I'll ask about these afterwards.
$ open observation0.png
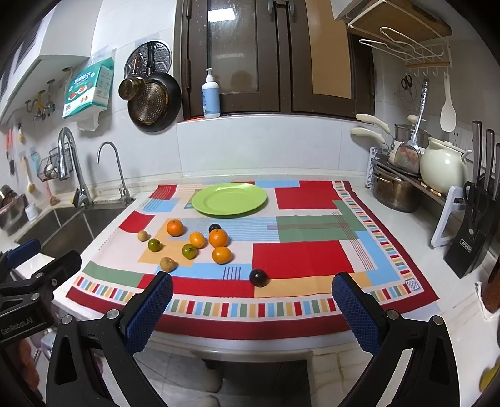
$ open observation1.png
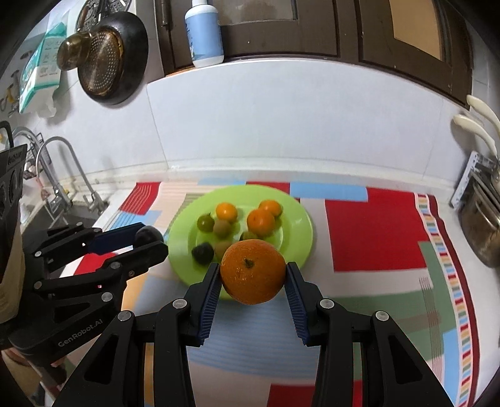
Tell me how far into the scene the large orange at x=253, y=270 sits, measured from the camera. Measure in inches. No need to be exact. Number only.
4
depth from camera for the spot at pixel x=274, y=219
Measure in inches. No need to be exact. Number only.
11
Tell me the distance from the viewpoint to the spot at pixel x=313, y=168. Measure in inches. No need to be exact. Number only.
13
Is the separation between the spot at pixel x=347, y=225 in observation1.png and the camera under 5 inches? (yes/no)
no
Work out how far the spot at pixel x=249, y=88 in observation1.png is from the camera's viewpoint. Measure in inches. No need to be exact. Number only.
11
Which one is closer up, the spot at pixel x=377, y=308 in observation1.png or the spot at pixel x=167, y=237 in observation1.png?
spot at pixel x=377, y=308 in observation1.png
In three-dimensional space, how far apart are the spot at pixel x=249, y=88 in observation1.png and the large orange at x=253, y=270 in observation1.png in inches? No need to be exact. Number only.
11
